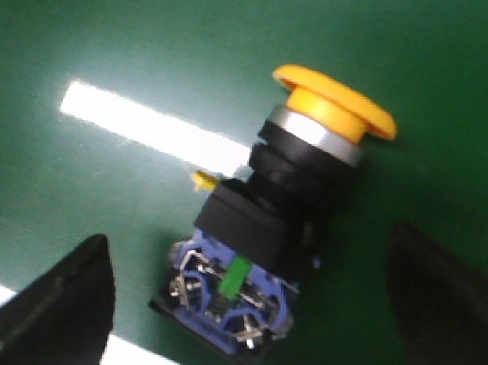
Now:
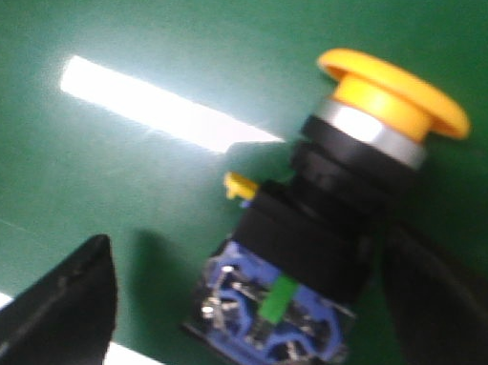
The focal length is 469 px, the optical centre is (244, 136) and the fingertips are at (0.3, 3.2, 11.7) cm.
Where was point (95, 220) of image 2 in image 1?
[81, 216]
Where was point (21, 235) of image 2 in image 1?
[14, 230]
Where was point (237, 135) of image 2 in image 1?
[206, 141]
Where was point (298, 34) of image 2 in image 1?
[261, 53]
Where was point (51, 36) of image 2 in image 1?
[46, 55]
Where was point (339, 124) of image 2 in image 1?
[290, 128]
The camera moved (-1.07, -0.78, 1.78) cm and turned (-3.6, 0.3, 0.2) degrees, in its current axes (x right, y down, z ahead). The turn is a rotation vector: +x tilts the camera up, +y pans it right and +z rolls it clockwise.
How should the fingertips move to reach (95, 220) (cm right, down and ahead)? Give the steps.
Same point in image 1: (81, 216)
Lens distortion: small
Without the rotation = (81, 216) rotated by (3.6, -0.3, -0.2) degrees = (80, 187)
Disparity in y = 187 - 220 = -33 px
Pixels from centre = 187 - 136 = 51 px
Depth = (focal length * move down - pixels from centre * move ahead) / disparity = (469 * (-0.78) - 51 * 1.78) / (-33) = (-365.82 - 90.78) / (-33) = -456.6 / (-33) = 13.8 cm
Right of the camera = (x - centre x) * depth / focal length = (95 - 244) * 13.8 / 469 = -4.4 cm
Down from the camera = (y - centre y) * depth / focal length = (220 - 136) * 13.8 / 469 = 2.5 cm
From the fingertips = (right, down, depth) - fingertips = (-4.4, 2.5, 13.8) - (0.3, 3.2, 11.7) = (-4.7, -0.7, 2.1) cm
Is that point where the fingertips would close? no
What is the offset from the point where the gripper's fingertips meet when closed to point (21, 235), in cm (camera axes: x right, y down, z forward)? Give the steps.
Same point in image 1: (14, 230)
Lens distortion: small
Without the rotation = (14, 230) rotated by (3.6, -0.3, -0.2) degrees = (14, 201)
Disparity in y = 201 - 235 = -34 px
Pixels from centre = 201 - 136 = 65 px
Depth = (focal length * move down - pixels from centre * move ahead) / disparity = (469 * (-0.78) - 65 * 1.78) / (-34) = (-365.82 - 115.7) / (-34) = -481.52 / (-34) = 14.2 cm
Right of the camera = (x - centre x) * depth / focal length = (21 - 244) * 14.2 / 469 = -6.8 cm
Down from the camera = (y - centre y) * depth / focal length = (235 - 136) * 14.2 / 469 = 3.0 cm
From the fingertips = (right, down, depth) - fingertips = (-6.8, 3.0, 14.2) - (0.3, 3.2, 11.7) = (-7.1, -0.2, 2.5) cm
Is that point where the fingertips would close? no
